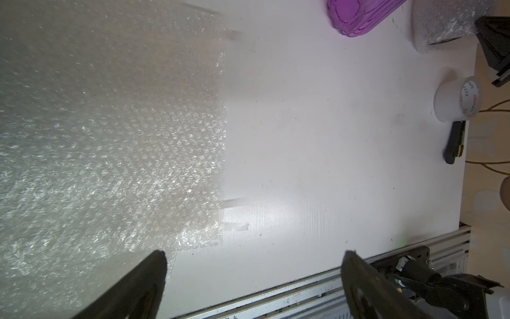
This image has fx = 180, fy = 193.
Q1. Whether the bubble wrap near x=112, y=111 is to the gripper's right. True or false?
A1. False

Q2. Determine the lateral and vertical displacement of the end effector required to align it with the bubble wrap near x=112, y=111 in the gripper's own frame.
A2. 178 mm left and 37 mm up

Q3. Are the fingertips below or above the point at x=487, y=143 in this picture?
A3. Below

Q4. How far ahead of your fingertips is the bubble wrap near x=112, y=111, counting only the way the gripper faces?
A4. Around 162 mm

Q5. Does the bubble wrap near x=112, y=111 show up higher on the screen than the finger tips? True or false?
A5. True

